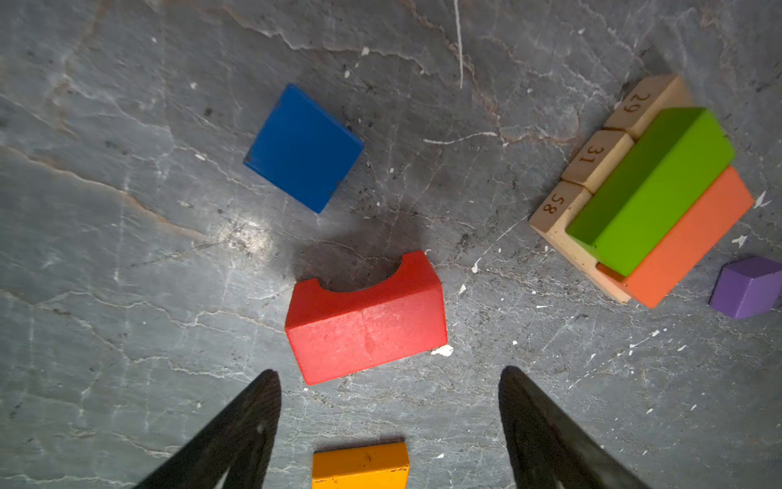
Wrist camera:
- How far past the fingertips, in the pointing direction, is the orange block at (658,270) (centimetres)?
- 4.1 cm.
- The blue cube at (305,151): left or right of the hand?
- Left.
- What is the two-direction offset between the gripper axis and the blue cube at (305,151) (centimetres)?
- 2.8 cm to the left, 6.8 cm up.
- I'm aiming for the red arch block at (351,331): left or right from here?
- Left.
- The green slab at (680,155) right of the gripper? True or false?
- True.
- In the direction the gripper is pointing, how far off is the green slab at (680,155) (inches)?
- 1.7 in.
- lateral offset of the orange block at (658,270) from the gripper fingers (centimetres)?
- 12.3 cm to the right.
